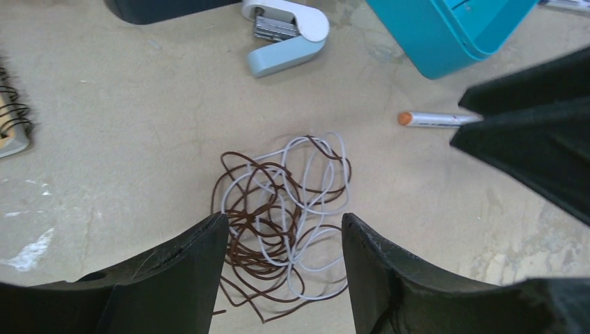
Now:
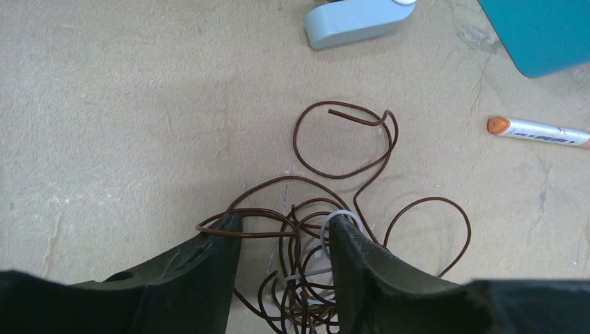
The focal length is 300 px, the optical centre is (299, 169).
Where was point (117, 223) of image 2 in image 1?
[129, 209]
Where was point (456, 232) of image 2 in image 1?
[378, 200]
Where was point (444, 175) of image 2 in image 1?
[365, 159]
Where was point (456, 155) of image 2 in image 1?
[374, 143]
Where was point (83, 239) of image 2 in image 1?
[107, 221]
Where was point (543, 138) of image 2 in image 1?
[443, 125]
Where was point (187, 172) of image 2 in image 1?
[173, 172]
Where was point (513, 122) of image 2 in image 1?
[414, 115]
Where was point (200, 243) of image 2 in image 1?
on the gripper
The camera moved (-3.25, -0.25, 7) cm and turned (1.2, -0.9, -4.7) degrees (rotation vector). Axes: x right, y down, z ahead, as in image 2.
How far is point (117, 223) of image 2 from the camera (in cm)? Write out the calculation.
Same point in image 1: (129, 209)
Lens distortion: small
With the camera's turn undone = (129, 209) rotated by (-1.2, 0.9, 4.7) degrees = (132, 201)
Disparity in y = 201 − 223 = -22 px
Pixels from centre = 201 − 169 = 32 px
Depth = (focal length × move down − pixels from centre × move ahead) / disparity = (300 × (-0.25) − 32 × 7) / (-22) = (-75 − 224) / (-22) = -299 / (-22) = 13.6 cm
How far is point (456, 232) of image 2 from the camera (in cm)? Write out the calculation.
Same point in image 1: (378, 200)
Lens distortion: small
With the camera's turn undone = (378, 200) rotated by (-1.2, 0.9, 4.7) degrees = (380, 213)
Disparity in x = 380 − 456 = -76 px
Pixels from centre = 380 − 299 = 81 px
Depth = (focal length × move right − pixels from centre × move ahead) / disparity = (300 × (-3.25) − 81 × 7) / (-76) = (-975 − 567) / (-76) = -1542 / (-76) = 20.3 cm
